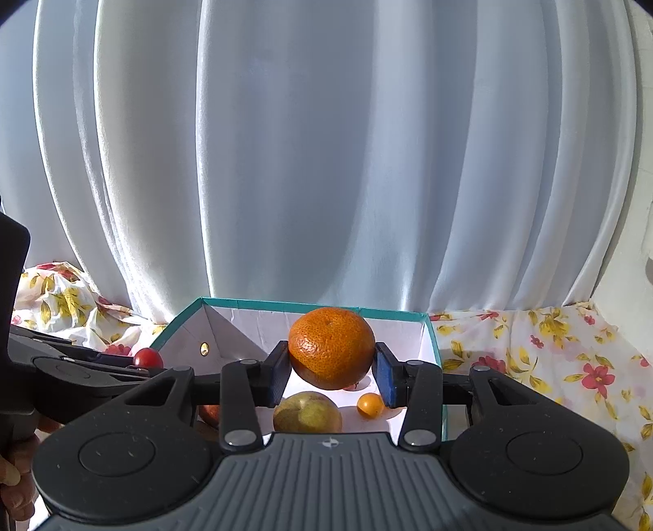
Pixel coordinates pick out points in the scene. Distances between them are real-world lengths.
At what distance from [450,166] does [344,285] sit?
0.761 feet

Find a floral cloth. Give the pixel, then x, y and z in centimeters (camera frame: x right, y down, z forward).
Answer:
[530,351], at (31.4, 11.8, 39.1)

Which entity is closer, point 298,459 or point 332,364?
point 298,459

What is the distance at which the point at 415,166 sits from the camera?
0.356 m

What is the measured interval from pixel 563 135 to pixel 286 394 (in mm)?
527

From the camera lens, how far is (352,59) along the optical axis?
29.7cm

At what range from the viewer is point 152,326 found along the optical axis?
1.561 ft

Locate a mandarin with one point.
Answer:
(331, 347)

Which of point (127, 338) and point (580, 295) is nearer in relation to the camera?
point (127, 338)

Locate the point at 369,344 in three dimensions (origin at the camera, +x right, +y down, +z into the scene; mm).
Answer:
(17, 29, 126)

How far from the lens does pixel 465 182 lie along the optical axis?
14.52 inches

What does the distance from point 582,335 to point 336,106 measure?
54.9 centimetres

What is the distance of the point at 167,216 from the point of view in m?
0.382

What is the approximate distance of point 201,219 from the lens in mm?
394

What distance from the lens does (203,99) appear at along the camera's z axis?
11.33 inches

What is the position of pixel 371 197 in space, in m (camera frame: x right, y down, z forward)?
(0.054, -0.102, 0.389)

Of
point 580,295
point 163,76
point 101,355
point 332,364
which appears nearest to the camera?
point 332,364

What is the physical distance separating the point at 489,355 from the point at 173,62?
596 mm

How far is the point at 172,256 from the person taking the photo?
411 mm
